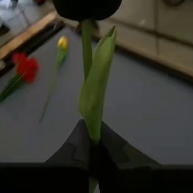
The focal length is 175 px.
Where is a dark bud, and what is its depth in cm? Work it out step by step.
Location: (86, 8)
Edges: (56, 11), (115, 11)
Size in pixels = 115 - 56 = 59 px
Real size ≈ 3.0 cm
Depth = focal length × real size / size in pixels = 175 × 3.0 / 59 = 8.9 cm
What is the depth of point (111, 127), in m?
0.391
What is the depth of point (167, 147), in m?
0.333
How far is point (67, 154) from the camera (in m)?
0.063
